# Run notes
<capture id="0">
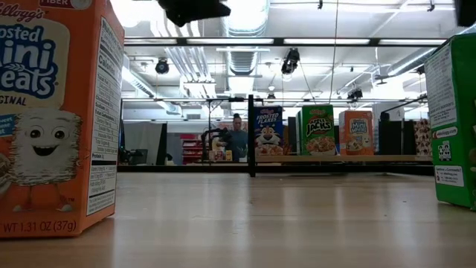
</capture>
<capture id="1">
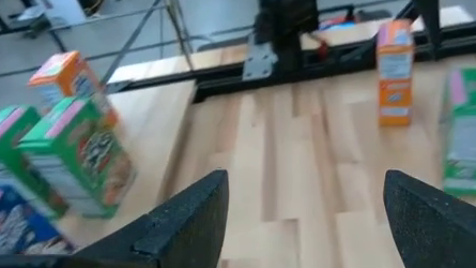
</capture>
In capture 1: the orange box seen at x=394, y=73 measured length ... 142 mm
